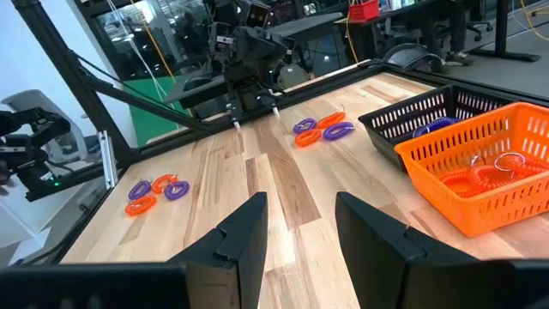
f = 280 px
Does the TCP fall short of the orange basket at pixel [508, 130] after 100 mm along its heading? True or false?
true
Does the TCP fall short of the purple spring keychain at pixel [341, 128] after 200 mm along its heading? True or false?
true
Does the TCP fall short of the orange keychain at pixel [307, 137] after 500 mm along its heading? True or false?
false
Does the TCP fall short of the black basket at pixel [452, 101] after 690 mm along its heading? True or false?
false
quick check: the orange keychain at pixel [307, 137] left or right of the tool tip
right
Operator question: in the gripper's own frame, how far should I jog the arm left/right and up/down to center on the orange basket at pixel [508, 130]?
250 mm to the right; 27 mm down
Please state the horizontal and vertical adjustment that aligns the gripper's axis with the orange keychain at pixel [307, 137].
42 mm to the right; 99 mm down
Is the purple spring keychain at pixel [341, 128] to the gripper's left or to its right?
right
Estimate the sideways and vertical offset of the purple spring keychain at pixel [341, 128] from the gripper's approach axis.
105 mm to the right; 79 mm down
